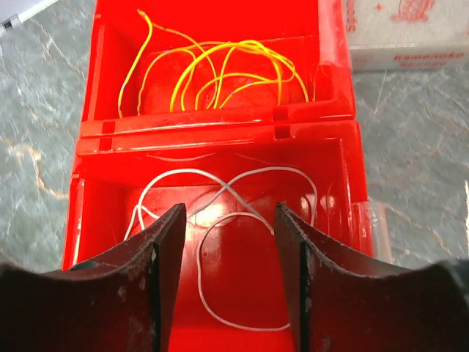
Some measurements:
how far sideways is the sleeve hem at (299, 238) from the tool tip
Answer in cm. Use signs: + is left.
No sleeve hem in this image.
How far am I from the red bin at (220, 131), measured at the fingertips in cm?
4.3
